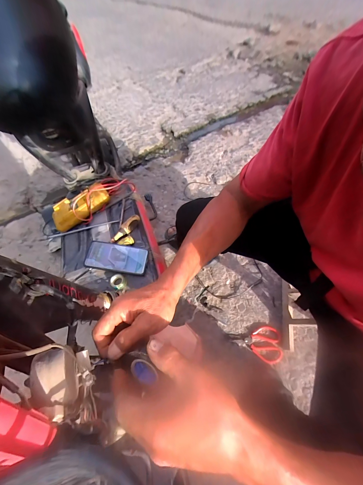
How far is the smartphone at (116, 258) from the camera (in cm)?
56.6
